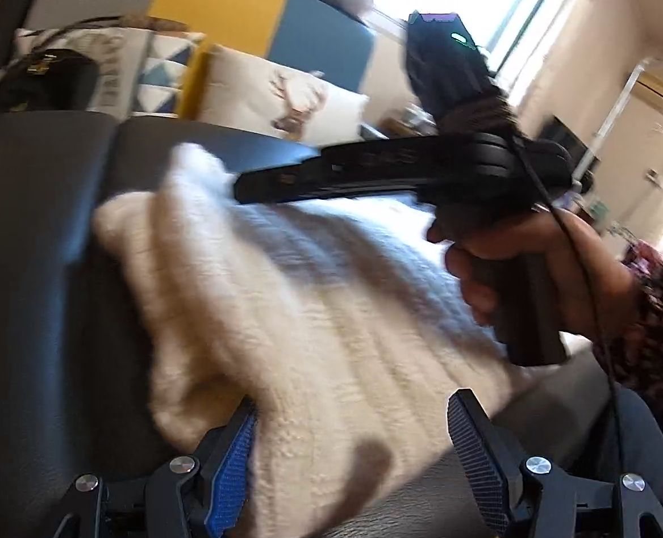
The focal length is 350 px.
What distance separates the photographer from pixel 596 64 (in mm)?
1849

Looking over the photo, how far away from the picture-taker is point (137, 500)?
0.063m

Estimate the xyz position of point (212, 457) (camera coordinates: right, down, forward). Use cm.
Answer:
(-3.3, 4.9, 8.0)

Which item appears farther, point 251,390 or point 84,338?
point 84,338

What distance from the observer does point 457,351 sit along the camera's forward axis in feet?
0.612

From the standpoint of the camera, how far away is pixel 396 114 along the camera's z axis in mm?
1578

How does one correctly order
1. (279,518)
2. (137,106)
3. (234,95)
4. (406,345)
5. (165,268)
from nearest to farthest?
(279,518)
(165,268)
(406,345)
(137,106)
(234,95)

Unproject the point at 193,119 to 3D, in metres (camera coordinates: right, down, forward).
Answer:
(-0.378, -0.414, 0.843)

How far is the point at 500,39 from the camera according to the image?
59.03 inches

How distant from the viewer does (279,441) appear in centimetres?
10.5

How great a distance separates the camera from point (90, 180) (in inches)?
9.33

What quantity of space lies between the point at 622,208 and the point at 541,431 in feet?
10.474

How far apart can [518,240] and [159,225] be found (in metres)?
0.176

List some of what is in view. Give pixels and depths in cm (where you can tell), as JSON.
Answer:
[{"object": "white knitted garment", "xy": [318, 314]}, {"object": "cushions", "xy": [283, 97], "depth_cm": 86.4}, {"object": "black padded table", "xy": [11, 280]}]

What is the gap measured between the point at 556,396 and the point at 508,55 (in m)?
1.935

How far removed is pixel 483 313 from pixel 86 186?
304 millimetres

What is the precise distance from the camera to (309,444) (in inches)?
4.37

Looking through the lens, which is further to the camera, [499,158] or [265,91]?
[265,91]
